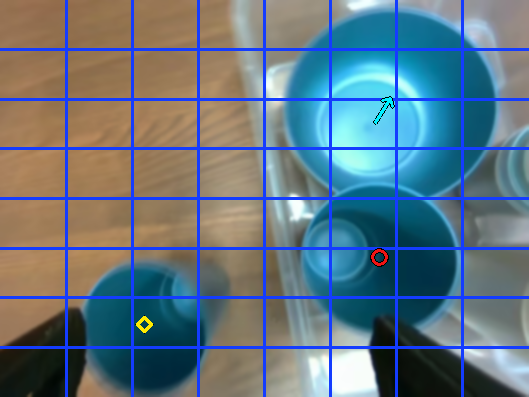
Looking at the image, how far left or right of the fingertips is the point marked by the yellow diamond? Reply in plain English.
It comes to 80 millimeters to the left.

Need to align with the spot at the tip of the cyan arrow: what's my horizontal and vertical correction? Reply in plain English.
159 millimeters to the right and 6 millimeters up to line up with the spot at the tip of the cyan arrow.

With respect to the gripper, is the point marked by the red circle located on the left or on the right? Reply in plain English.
Pretty sure it's right.

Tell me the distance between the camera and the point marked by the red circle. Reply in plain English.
348 millimeters, roughly.

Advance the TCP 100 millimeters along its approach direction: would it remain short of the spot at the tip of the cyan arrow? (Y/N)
Y

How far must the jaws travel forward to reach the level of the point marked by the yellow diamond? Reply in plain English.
Approximately 176 millimeters.

